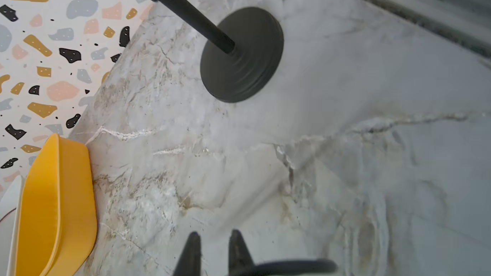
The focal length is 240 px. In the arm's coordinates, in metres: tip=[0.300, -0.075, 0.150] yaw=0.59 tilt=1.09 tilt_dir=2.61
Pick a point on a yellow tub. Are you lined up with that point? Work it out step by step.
Yellow tub: pixel (64, 161)
Spot straight below the gripper: (322, 237)
Offset right in the image ≈ -0.400 m
Offset up in the image ≈ 0.111 m
Image right, in the arm's axes = (cos(yaw), sin(yaw)) = (cos(0.59), sin(0.59)) = (0.831, 0.556)
Image up, in the arm's axes = (-sin(yaw), cos(yaw)) = (-0.556, 0.831)
Move = offset right × image right + offset up × image up = -0.400 × (0.831, 0.556) + 0.111 × (-0.556, 0.831) = (-0.394, -0.130) m
New position = tip + move = (0.300, -0.075) + (-0.394, -0.130) = (-0.094, -0.205) m
Length of the move = √((-0.394)² + (-0.130)²) = 0.415 m
Lined up (within 0.02 m)? 0.415 ≥ 0.02, so no
